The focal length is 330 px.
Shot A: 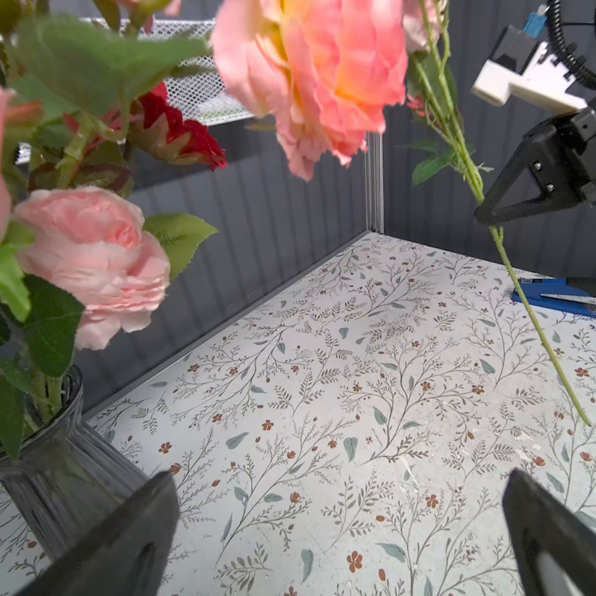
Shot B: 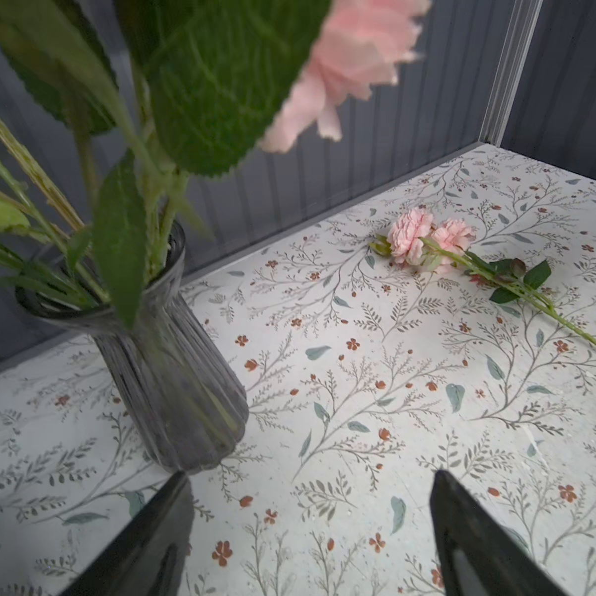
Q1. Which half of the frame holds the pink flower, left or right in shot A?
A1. Left.

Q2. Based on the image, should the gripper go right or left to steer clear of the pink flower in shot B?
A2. Left.

